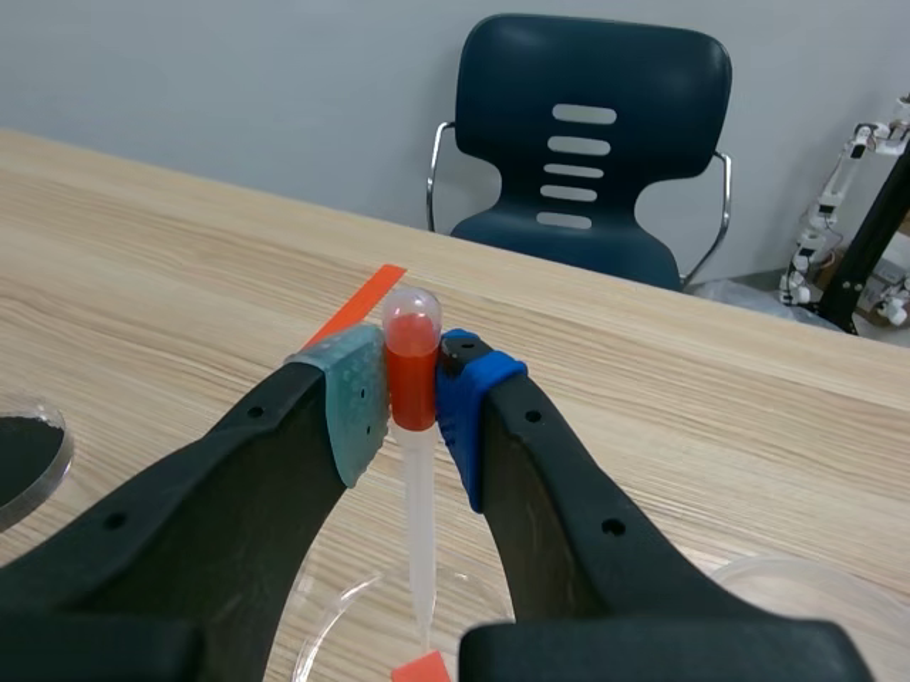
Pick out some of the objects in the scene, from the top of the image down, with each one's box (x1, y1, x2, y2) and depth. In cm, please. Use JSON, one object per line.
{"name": "dark blue chair", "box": [427, 14, 732, 290], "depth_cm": 97.1}
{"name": "orange tape strip", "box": [304, 264, 407, 348], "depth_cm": 39.6}
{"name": "clear petri dish", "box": [712, 557, 910, 682], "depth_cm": 24.2}
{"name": "clear petri dish", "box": [291, 564, 513, 682], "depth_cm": 22.7}

